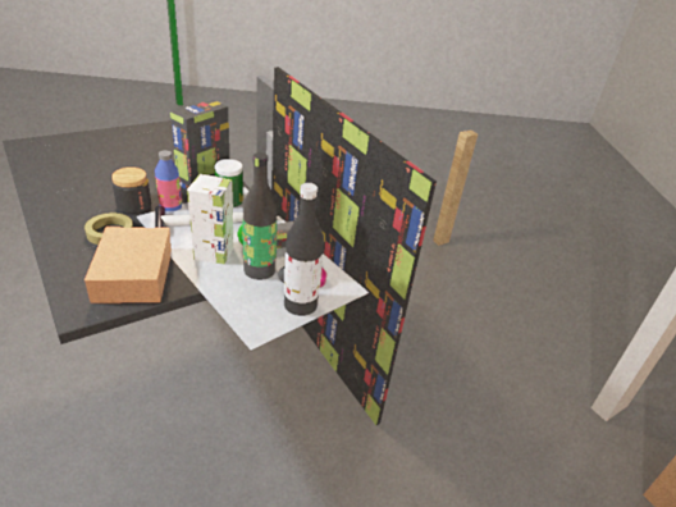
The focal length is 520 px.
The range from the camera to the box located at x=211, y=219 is 3.9 feet.
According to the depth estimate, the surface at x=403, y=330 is 8.0 feet from the camera.
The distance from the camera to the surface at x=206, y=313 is 7.9 feet.
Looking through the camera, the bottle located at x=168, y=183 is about 4.5 feet away.
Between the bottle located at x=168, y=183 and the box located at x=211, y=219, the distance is 0.8 feet.
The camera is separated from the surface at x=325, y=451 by 6.3 feet.
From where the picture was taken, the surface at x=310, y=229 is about 3.4 feet away.
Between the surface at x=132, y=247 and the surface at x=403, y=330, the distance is 5.0 feet.
